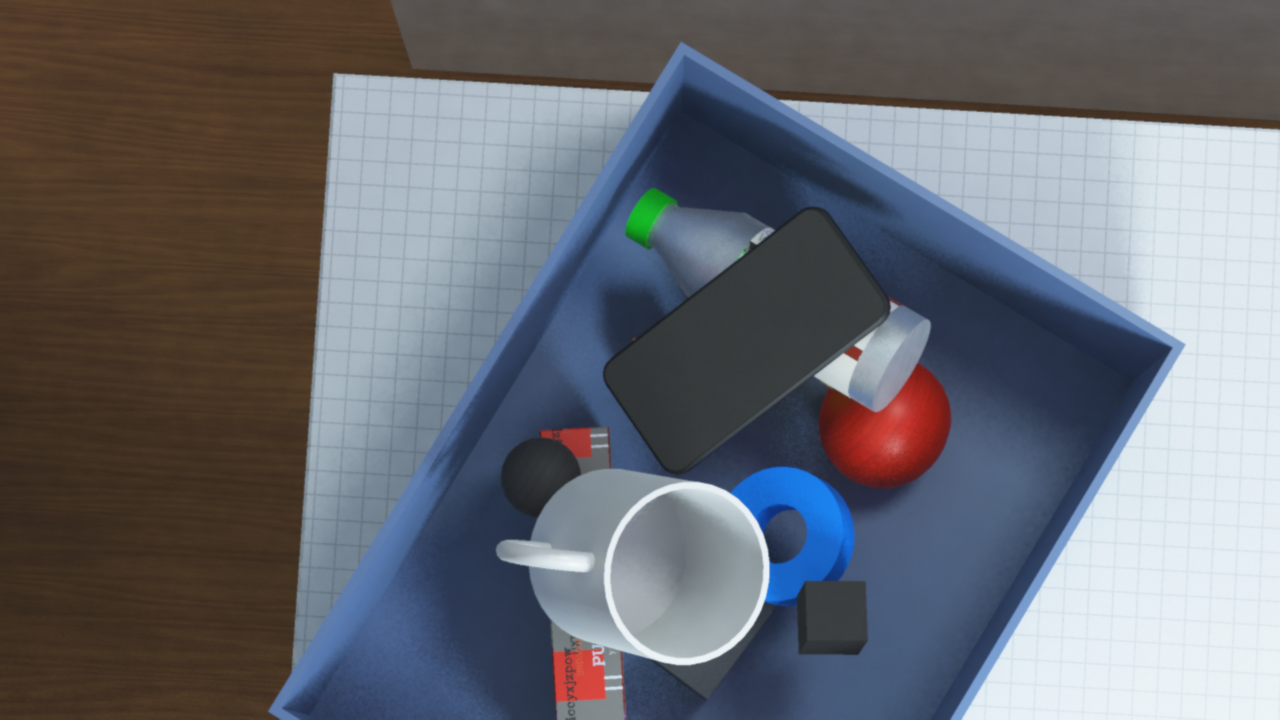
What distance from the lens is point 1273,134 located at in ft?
7.19

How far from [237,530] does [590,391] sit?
0.81 meters

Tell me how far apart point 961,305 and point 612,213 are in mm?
200

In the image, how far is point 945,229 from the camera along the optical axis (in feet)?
6.77

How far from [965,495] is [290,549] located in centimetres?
87.7

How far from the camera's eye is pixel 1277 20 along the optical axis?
2.60 meters

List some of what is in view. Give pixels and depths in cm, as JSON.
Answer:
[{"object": "block", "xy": [832, 617], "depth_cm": 203.7}, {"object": "mug", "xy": [657, 566], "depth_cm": 205.2}]

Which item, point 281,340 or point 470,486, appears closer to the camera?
point 470,486

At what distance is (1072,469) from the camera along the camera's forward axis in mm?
2168

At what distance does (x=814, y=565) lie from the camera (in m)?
2.07

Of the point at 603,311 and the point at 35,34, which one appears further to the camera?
the point at 35,34

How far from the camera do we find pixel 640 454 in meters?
2.17

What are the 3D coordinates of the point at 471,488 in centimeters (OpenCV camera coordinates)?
(-9.2, 7.0, 216.7)

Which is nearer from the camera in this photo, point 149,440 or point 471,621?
point 471,621

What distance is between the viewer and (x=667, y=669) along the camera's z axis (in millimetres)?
2106

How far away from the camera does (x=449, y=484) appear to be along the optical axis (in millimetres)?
2156

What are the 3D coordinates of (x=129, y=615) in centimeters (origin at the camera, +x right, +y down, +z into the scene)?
(-37.7, 18.9, 291.8)

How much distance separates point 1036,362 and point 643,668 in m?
0.27
